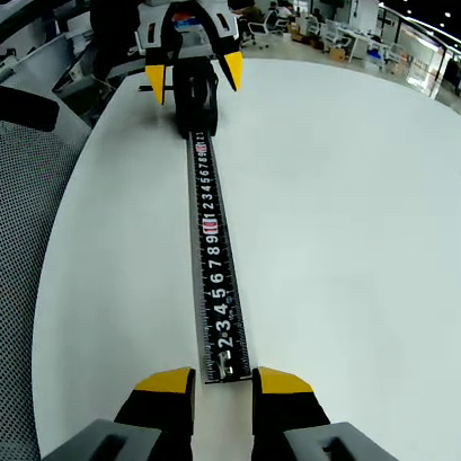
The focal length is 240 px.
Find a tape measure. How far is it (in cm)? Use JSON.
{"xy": [222, 338], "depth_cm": 13.1}
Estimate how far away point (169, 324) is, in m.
0.144
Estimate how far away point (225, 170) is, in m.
0.211
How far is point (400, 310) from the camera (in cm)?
14.1
